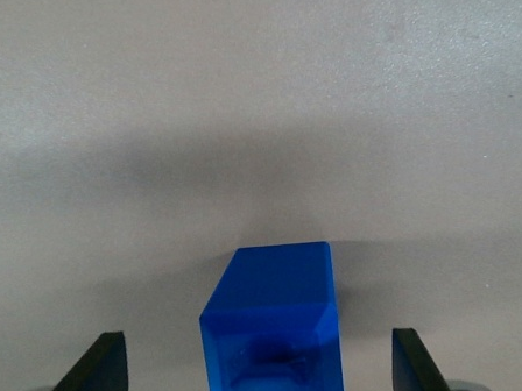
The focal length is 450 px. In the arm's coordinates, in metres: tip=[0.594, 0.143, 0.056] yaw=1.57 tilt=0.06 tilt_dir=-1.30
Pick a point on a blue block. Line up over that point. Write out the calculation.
Blue block: pixel (269, 318)
Spot straight below the gripper: (263, 326)
Error right in the image: about 0.003 m
Error up in the image: about 0.005 m
Image right, in the arm's axes = (cos(yaw), sin(yaw)) = (cos(1.57), sin(1.57)) = (0.001, 1.000)
Image up, in the arm's axes = (-sin(yaw), cos(yaw)) = (-1.000, 0.001)
Move = error right * image right + error up * image up = 0.003 * (0.001, 1.000) + 0.005 * (-1.000, 0.001) = (-0.005, 0.003) m
New position = tip + move = (0.594, 0.143) + (-0.005, 0.003) = (0.589, 0.146) m
Distance to move = sqrt((-0.005)^2 + 0.003^2) = 0.006 m
Lined up before moving (within 0.02 m)? 0.006 < 0.02, so yes
